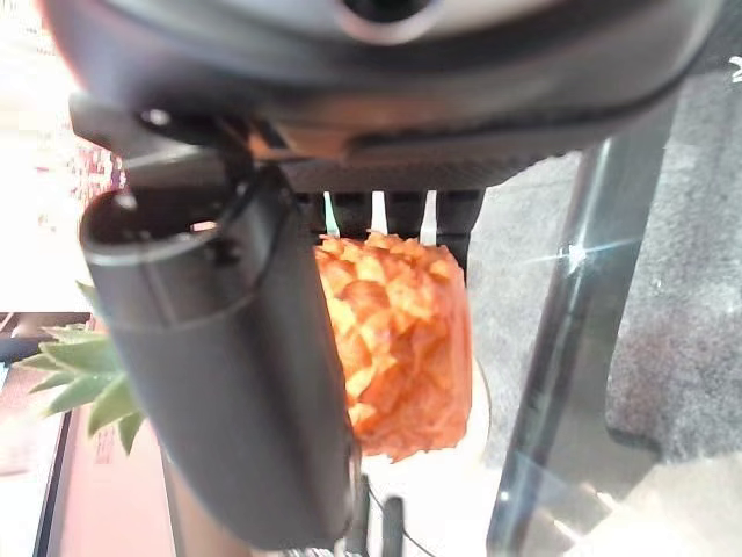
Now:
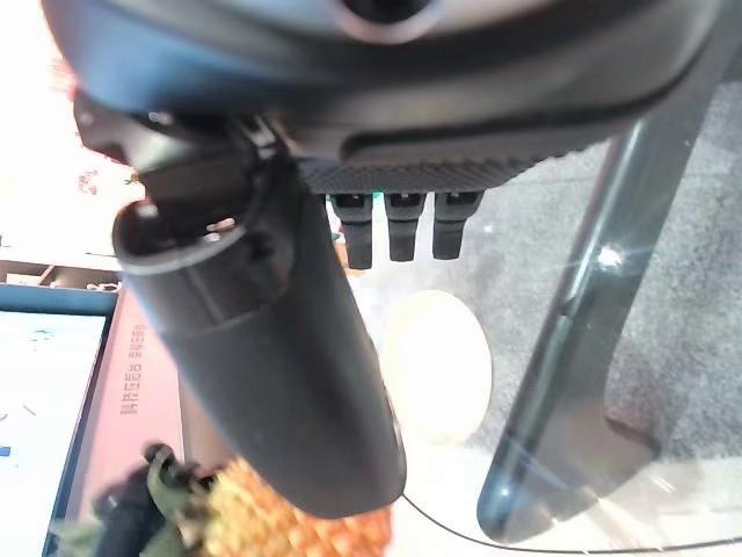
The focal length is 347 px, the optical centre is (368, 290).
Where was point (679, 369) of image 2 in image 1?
[671, 367]
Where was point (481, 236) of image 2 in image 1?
hidden
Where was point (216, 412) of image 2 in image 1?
on the gripper
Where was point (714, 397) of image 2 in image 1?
[709, 393]
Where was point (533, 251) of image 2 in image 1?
[510, 258]
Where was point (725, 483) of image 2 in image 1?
[731, 479]
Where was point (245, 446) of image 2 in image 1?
on the gripper
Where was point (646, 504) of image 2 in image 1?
[655, 507]
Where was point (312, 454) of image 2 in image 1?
on the gripper
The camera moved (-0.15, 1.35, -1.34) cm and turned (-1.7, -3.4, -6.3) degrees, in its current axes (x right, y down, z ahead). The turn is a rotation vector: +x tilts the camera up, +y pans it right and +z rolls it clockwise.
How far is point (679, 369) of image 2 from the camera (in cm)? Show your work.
In image 1: (671, 367)
Lens distortion: small
Without the rotation = (671, 367) rotated by (1.7, 3.4, 6.3) degrees = (696, 396)
Shift in y = 396 − 369 = 27 px
Pixels from centre = 396 − 290 = 106 px
Depth = (focal length × move down − pixels from centre × move ahead) ÷ shift = (347 × 1.35 − 106 × (-1.34)) ÷ 27 = (468.45 − (-142.04)) ÷ 27 = 610.49 ÷ 27 = 22.6 cm
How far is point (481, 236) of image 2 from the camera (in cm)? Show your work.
In image 1: hidden, so can't triangulate
Depth ≈ 38.5 cm
